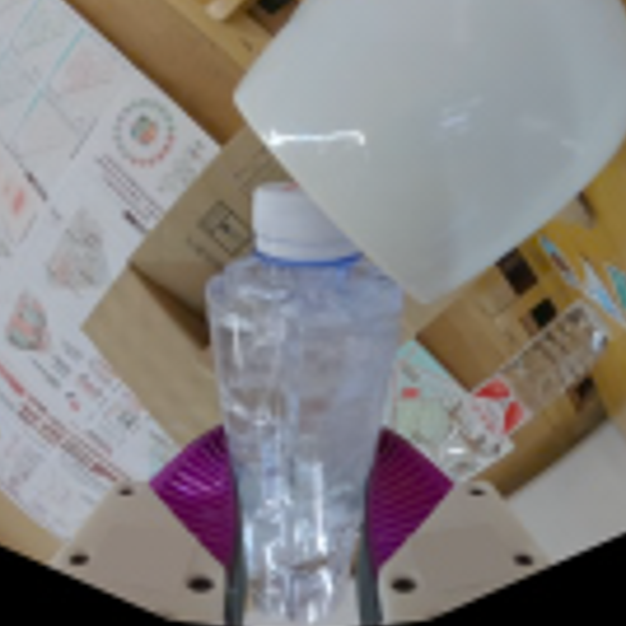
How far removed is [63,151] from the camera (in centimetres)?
46.3

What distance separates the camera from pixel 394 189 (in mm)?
80

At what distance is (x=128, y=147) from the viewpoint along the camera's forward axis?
0.457 m

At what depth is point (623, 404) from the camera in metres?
0.420

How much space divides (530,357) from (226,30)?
1.647ft

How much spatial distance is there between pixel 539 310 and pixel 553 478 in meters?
0.339

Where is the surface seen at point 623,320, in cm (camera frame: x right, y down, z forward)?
(24.4, 1.4, 25.1)

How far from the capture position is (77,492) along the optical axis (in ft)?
2.657

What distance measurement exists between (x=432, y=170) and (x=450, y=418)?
347mm

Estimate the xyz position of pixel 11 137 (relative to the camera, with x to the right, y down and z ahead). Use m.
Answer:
(-0.462, -0.252, 0.452)

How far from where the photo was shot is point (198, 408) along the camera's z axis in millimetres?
386

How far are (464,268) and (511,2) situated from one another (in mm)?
66

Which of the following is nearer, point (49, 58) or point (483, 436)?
point (483, 436)

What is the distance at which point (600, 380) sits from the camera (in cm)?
49.3

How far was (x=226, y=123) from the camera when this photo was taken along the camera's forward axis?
463mm

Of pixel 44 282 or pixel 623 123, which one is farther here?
pixel 44 282

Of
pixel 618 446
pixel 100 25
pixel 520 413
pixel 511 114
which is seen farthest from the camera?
pixel 618 446

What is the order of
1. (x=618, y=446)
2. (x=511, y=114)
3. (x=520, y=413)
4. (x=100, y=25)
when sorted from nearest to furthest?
1. (x=511, y=114)
2. (x=520, y=413)
3. (x=100, y=25)
4. (x=618, y=446)

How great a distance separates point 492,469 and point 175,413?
0.623 meters

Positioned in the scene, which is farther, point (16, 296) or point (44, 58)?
point (16, 296)

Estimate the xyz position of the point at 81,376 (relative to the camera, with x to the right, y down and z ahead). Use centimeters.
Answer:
(-40.5, 12.2, 63.5)

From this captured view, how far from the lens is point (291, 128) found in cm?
8.2

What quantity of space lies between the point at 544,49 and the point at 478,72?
18 mm
